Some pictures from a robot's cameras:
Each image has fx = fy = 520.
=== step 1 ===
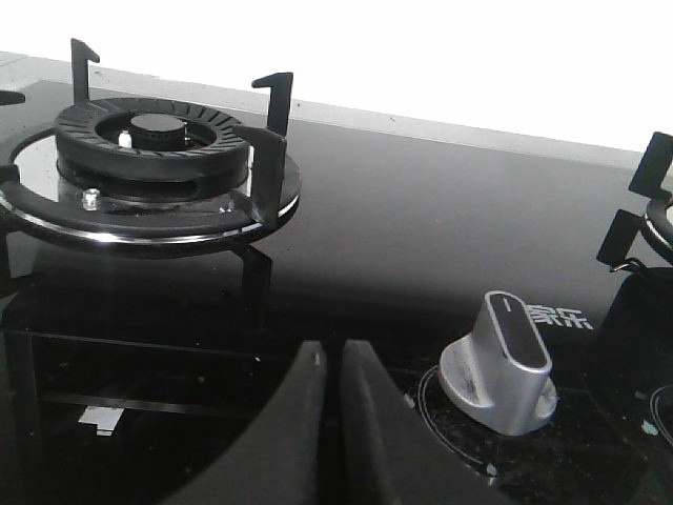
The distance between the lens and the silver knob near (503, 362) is 0.17 m.
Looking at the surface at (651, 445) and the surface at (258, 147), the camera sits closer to the surface at (651, 445).
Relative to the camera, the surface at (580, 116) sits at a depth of 0.59 m.
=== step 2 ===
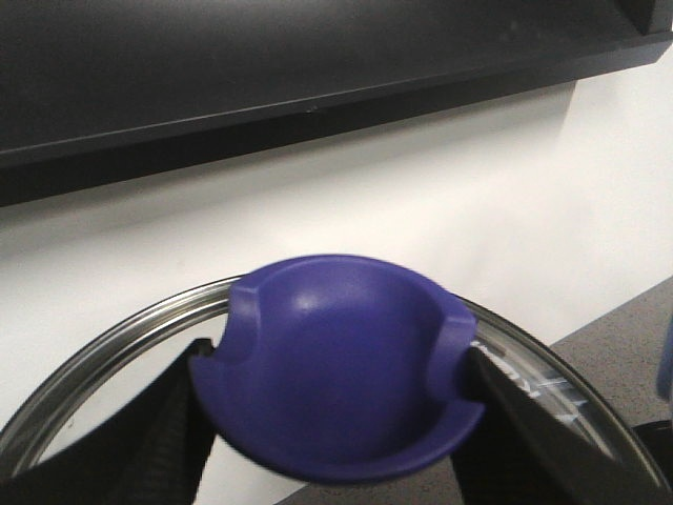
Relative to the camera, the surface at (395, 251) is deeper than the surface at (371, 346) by 0.29 m.
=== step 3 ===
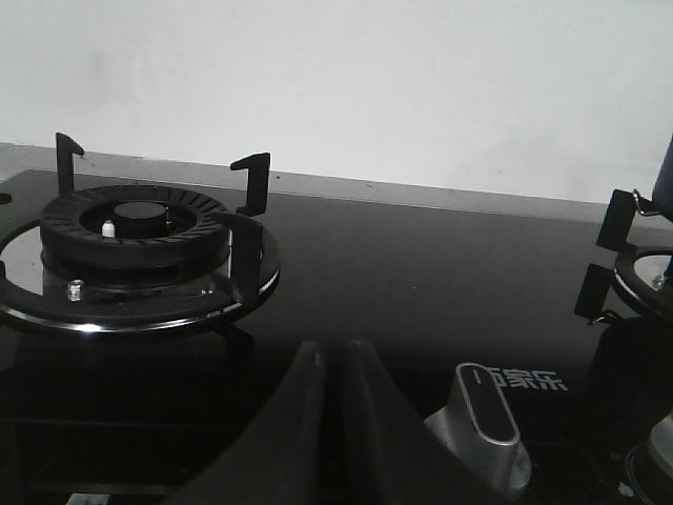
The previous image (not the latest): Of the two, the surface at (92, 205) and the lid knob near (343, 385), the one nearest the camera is the lid knob near (343, 385).
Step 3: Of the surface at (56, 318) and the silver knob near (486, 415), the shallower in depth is the silver knob near (486, 415).
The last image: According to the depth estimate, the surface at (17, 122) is 0.57 m from the camera.
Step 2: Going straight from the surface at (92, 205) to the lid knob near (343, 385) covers 0.22 m.
